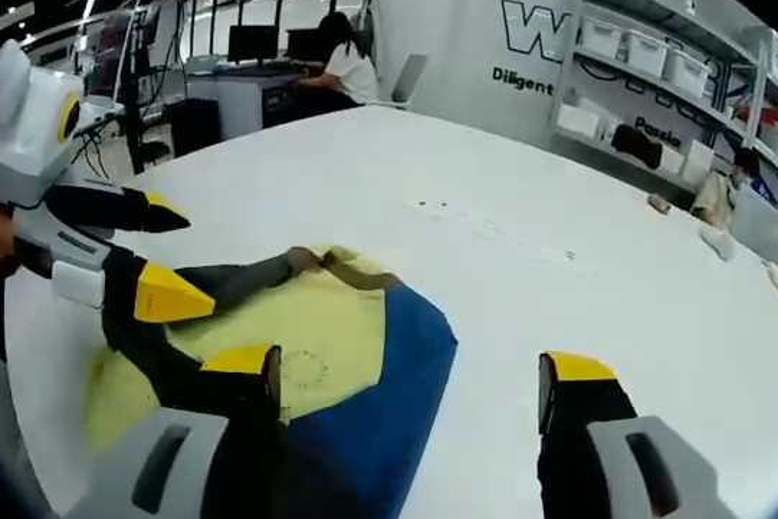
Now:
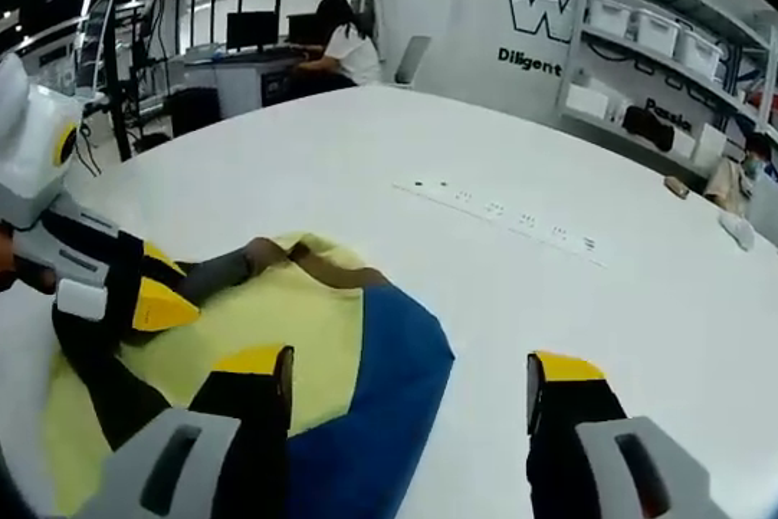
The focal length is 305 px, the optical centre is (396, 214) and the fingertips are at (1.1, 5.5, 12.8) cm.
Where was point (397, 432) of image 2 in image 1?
[415, 399]
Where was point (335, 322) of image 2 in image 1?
[361, 316]
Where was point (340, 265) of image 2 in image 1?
[362, 271]
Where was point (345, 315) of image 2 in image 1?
[370, 311]
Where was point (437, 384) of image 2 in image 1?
[444, 363]
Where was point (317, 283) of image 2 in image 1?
[344, 285]
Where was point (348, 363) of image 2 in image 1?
[374, 347]
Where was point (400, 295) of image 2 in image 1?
[414, 295]
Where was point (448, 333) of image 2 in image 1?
[451, 325]
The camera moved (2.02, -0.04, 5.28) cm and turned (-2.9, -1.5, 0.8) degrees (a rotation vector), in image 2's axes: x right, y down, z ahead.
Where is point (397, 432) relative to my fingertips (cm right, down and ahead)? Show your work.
In image 1: (415, 399)
Lens distortion: too large to triangulate
Depth ~ 13.5 cm
Right of the camera ~ 0.0 cm
Down from the camera ~ 11.9 cm
From the fingertips = (right, down, depth) - fingertips = (0.0, 11.9, 13.5) - (1.1, 5.5, 12.8) = (-1.1, 6.4, 0.7) cm
Between the fingers? no
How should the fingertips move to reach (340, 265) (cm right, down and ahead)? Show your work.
In image 1: (362, 271)
Lens distortion: small
Without the rotation = (362, 271) rotated by (2.9, 1.5, -0.8) degrees = (371, 255)
Parallax in x = 371 - 340 = 31 px
Pixels from centre = 371 - 396 = -25 px
Depth = (focal length * move right - pixels from centre * move ahead) / parallax = (305 * 2.02 - (-25) * 5.28) / 31 = (616.1 - (-132)) / 31 = 748.1 / 31 = 24.1 cm
Right of the camera ~ -4.6 cm
Down from the camera ~ 4.1 cm
From the fingertips = (right, down, depth) - fingertips = (-4.6, 4.1, 24.1) - (1.1, 5.5, 12.8) = (-5.7, -1.4, 11.3) cm
Between the fingers? no
